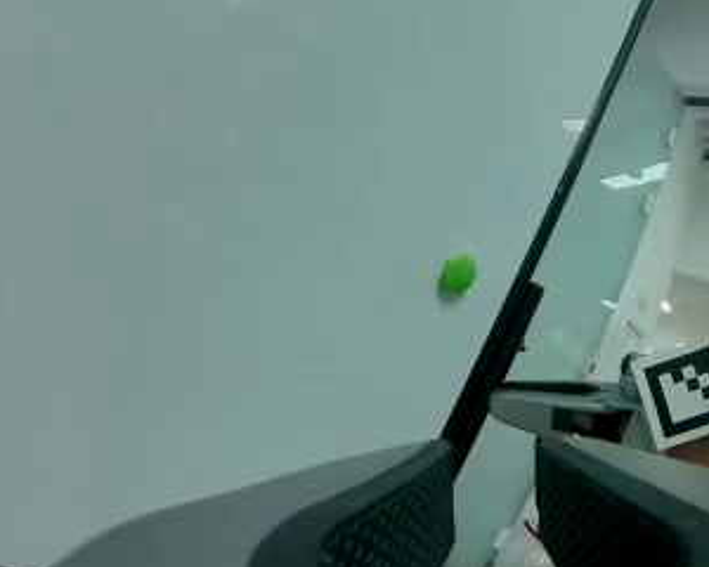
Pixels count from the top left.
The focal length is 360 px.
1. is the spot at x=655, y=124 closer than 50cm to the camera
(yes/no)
No.
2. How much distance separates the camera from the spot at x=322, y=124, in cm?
18.8cm.
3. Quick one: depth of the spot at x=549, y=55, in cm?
23.8cm.
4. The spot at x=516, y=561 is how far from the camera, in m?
0.955m.
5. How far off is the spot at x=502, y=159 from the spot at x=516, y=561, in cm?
132.3cm.
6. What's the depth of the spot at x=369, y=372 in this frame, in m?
0.253m.
